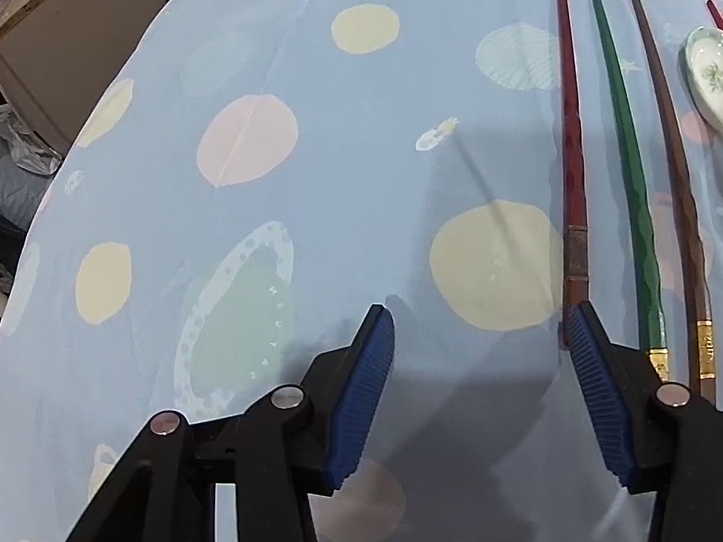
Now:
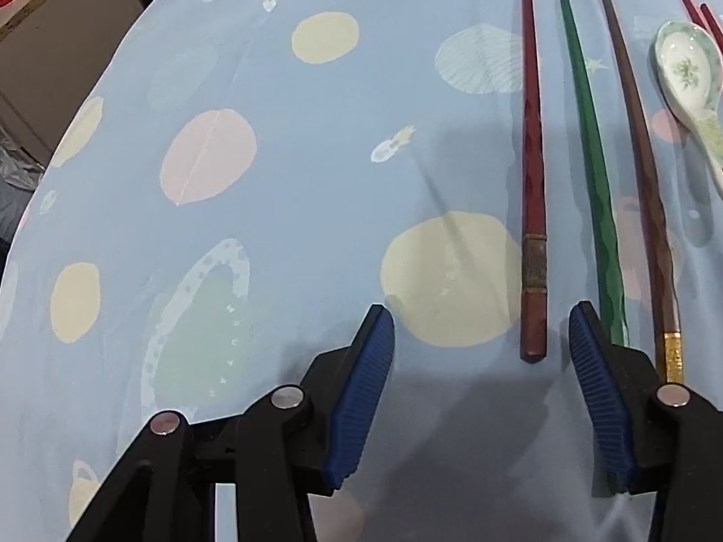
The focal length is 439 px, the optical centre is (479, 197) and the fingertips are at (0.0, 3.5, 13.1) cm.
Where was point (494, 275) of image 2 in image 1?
[538, 264]
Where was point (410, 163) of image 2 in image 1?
[455, 153]
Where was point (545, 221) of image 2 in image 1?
[586, 214]
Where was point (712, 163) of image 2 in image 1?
out of view
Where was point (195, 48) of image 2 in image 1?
[231, 33]
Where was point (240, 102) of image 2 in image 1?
[280, 88]
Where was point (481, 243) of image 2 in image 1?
[525, 232]
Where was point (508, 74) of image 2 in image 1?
[548, 72]
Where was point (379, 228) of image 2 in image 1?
[426, 215]
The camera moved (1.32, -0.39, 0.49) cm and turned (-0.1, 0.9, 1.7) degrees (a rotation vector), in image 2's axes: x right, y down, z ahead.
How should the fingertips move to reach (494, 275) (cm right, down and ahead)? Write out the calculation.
In image 1: (538, 264)
Lens distortion: small
Corrected for the turn = (538, 264) rotated by (0.1, -0.9, -1.7) degrees = (533, 261)
Shift in x = 533 − 494 = 39 px
Pixels from centre = 533 − 479 = 54 px
Depth = (focal length × move right − pixels from centre × move ahead) ÷ shift = (439 × 1.32 − 54 × 0.49) ÷ 39 = (579.48 − 26.46) ÷ 39 = 553.02 ÷ 39 = 14.2 cm
Right of the camera = (x − centre x) × depth ÷ focal length = (494 − 479) × 14.2 ÷ 439 = 0.5 cm
Down from the camera = (y − centre y) × depth ÷ focal length = (275 − 197) × 14.2 ÷ 439 = 2.5 cm
Offset = (right, down, depth) − fingertips = (0.5, 2.5, 14.2) − (0.0, 3.5, 13.1) = (0.5, -1.0, 1.1) cm
Is that point where the fingertips would close? maybe
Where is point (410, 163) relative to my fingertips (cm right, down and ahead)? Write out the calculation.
In image 1: (455, 153)
Lens distortion: small
Corrected for the turn = (455, 153) rotated by (0.1, -0.9, -1.7) degrees = (447, 153)
Shift in x = 447 − 410 = 37 px
Pixels from centre = 447 − 479 = -32 px
Depth = (focal length × move right − pixels from centre × move ahead) ÷ shift = (439 × 1.32 − (-32) × 0.49) ÷ 37 = (579.48 − (-15.68)) ÷ 37 = 595.16 ÷ 37 = 16.1 cm
Right of the camera = (x − centre x) × depth ÷ focal length = (410 − 479) × 16.1 ÷ 439 = -2.5 cm
Down from the camera = (y − centre y) × depth ÷ focal length = (163 − 197) × 16.1 ÷ 439 = -1.2 cm
Offset = (right, down, depth) − fingertips = (-2.5, -1.2, 16.1) − (0.0, 3.5, 13.1) = (-2.5, -4.7, 3.0) cm
Is that point where the fingertips would close? no
